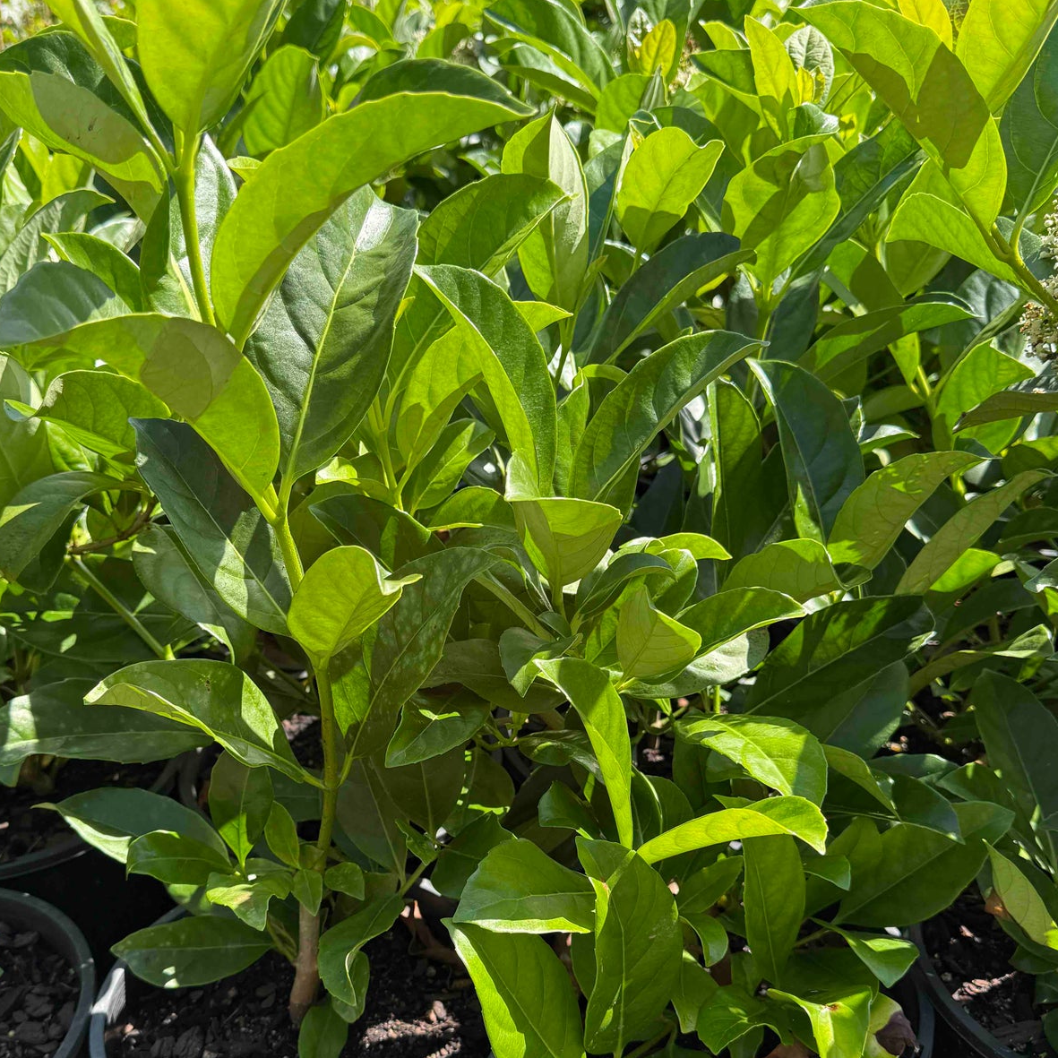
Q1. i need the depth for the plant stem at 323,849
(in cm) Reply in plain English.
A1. Its depth is about 91.6 cm.

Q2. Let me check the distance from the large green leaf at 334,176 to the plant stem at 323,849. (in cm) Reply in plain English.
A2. It comes to 43.6 cm.

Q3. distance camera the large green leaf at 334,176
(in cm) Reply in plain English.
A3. Maybe 62.4 cm.

